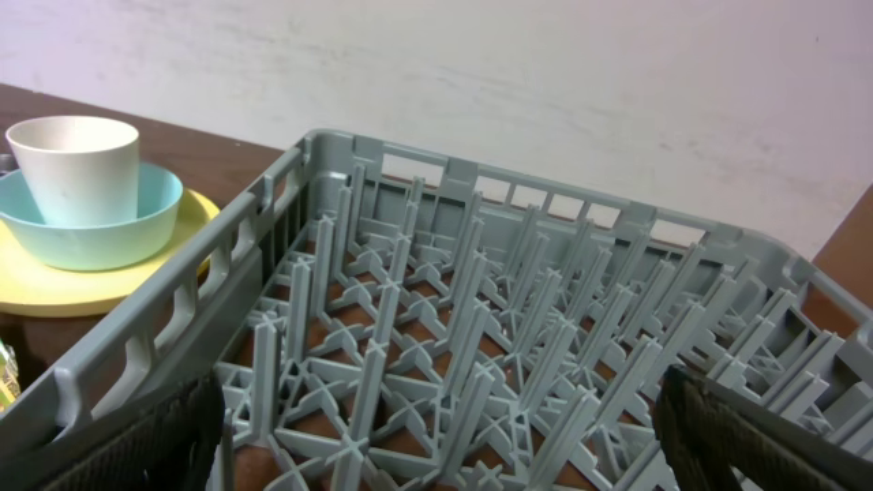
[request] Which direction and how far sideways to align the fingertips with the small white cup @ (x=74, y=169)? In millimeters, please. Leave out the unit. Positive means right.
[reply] -246
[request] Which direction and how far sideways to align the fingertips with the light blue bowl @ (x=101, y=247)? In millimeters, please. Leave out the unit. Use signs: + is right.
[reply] -233
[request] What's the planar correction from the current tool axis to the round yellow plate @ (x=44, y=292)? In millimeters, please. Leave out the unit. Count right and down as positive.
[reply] -265, 83
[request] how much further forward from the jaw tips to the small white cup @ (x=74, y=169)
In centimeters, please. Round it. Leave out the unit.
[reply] 22
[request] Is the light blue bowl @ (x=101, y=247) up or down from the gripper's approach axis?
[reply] down
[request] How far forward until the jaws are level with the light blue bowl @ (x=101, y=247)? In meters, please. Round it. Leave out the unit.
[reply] 0.20
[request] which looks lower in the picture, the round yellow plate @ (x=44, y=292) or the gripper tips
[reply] The gripper tips.
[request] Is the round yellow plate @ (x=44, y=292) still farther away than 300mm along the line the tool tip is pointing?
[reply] No.
